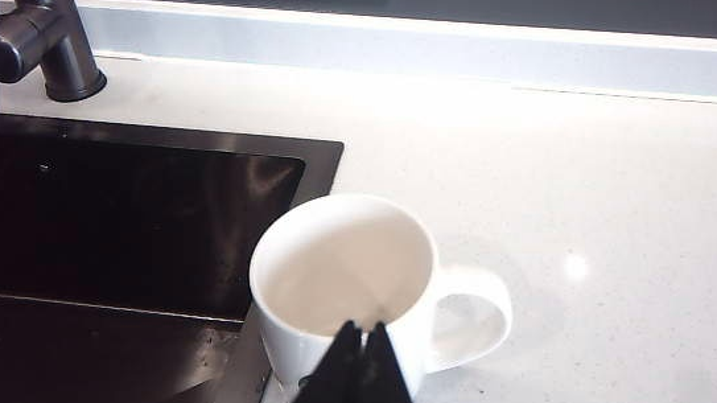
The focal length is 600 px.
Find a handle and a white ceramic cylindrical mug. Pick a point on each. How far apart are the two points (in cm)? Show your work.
Handle: pixel (458, 346), depth ~ 33.1 cm
White ceramic cylindrical mug: pixel (346, 255), depth ~ 31.8 cm
Difference across the image ~ 8.0 cm
Depth difference = 33.1 - 31.8 = 1.3 cm
Distance = sqrt(difference across the image**2 + depth difference**2) = sqrt(8.0**2 + 1.3**2) = 8.1 cm
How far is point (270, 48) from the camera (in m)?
0.56
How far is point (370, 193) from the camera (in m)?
0.44
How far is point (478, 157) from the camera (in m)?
0.48
